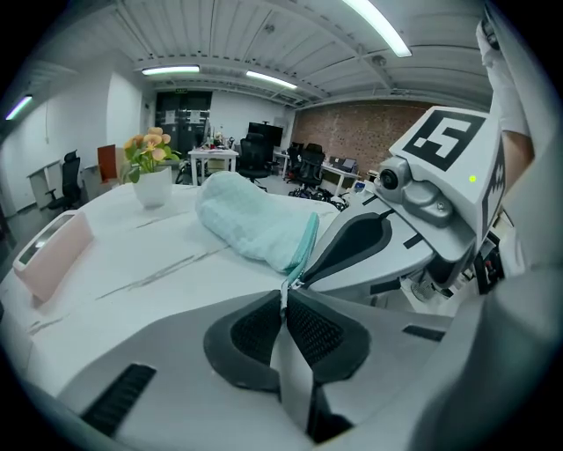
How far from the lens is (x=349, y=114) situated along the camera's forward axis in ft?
8.171

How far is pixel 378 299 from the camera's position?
0.397ft

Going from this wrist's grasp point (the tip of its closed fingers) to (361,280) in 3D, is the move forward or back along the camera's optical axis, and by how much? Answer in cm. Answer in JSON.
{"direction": "back", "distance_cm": 2.9}

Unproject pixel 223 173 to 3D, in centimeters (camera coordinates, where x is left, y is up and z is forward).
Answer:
(8.8, 7.7, 18.2)

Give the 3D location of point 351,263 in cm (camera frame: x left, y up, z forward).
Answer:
(-5.4, -3.0, 9.5)

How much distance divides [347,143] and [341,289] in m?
3.615

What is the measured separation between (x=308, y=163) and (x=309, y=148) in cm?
37.9

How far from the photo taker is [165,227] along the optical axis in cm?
16.6

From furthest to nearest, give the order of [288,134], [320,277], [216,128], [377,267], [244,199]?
[288,134] > [216,128] > [244,199] > [320,277] > [377,267]

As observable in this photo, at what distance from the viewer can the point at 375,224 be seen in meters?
0.107

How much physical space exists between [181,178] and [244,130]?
275.3 centimetres

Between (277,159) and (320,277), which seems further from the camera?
(277,159)

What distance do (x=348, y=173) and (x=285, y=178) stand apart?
220.5 centimetres

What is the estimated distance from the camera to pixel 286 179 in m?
4.062

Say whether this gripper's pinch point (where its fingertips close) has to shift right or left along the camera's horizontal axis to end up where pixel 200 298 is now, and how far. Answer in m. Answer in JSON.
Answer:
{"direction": "left", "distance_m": 0.083}

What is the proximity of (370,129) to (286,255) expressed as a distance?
3.403m

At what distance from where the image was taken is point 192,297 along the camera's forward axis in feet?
0.323

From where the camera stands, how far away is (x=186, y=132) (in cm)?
315.9

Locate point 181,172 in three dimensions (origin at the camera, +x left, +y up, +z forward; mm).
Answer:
(2045, 1071, 2208)

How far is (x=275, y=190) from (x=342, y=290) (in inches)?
116.51

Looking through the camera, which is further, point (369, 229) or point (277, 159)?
point (277, 159)

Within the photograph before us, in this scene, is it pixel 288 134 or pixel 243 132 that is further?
pixel 288 134

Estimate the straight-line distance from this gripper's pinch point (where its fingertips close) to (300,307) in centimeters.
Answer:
2.7

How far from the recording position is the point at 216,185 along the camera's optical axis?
0.171 meters

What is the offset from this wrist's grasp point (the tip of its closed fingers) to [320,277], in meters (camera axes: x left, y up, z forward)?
(-0.024, 0.009, -0.006)

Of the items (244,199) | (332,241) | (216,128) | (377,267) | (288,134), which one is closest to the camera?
(377,267)

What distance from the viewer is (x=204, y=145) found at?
5.718 feet
